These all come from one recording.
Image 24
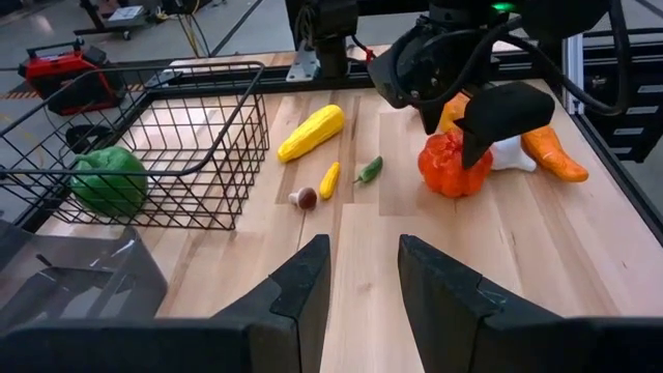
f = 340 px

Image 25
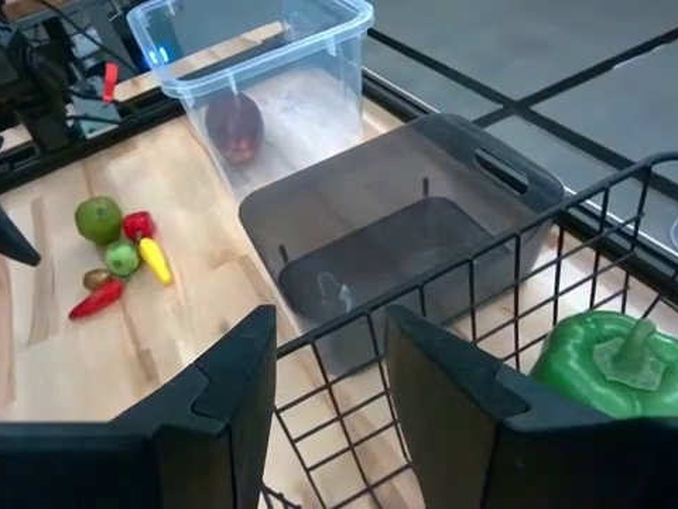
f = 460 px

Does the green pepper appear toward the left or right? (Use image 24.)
left

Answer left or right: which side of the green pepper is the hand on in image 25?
left

